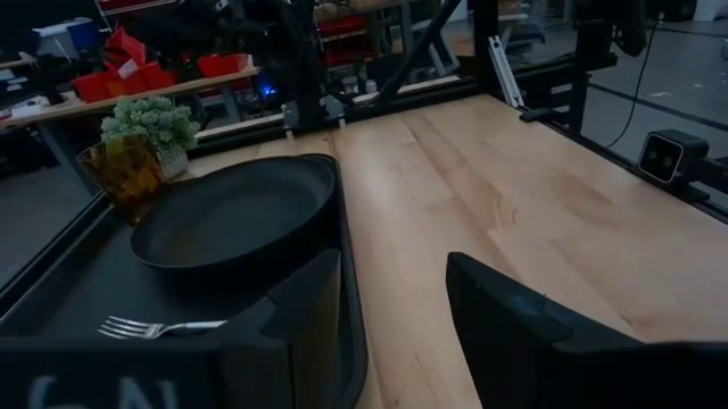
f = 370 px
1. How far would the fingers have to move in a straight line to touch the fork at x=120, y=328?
About 378 millimetres straight-line.
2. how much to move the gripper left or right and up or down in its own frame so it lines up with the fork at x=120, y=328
It's 259 millimetres to the left and 184 millimetres down.
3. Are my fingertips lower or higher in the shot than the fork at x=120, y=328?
The fingertips are higher in the shot.
